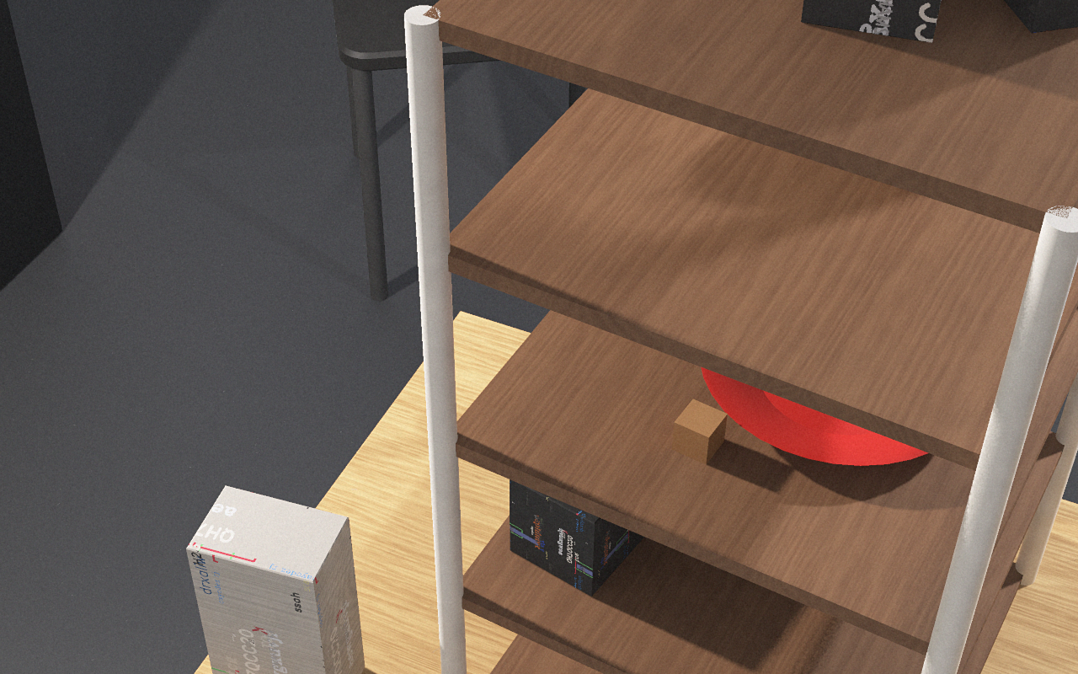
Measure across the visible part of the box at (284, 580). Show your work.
True span: about 10.9 cm
Endpoints: (195, 590), (354, 573)
Apparent span = sqrt((354 - 195)^2 + (590 - 573)^2) = 160 px
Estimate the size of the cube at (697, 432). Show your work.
True span: about 3.2 cm
Endpoints: (687, 456), (710, 406)
Apparent span = sqrt((710 - 687)^2 + (456 - 406)^2) = 55 px
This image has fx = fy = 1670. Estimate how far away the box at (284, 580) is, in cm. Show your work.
Distance = focal length * true span / apparent span = 1670 * 10.9 / 160 = 113.8 cm
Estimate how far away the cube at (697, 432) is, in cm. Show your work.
Distance = focal length * true span / apparent span = 1670 * 3.2 / 55 = 97.2 cm
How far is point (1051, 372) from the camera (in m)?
1.043
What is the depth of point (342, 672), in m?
1.192
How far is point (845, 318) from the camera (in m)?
0.861
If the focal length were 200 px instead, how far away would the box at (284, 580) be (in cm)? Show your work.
Distance = focal length * true span / apparent span = 200 * 10.9 / 160 = 13.6 cm
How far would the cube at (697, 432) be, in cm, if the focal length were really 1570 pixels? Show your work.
Distance = focal length * true span / apparent span = 1570 * 3.2 / 55 = 91.3 cm
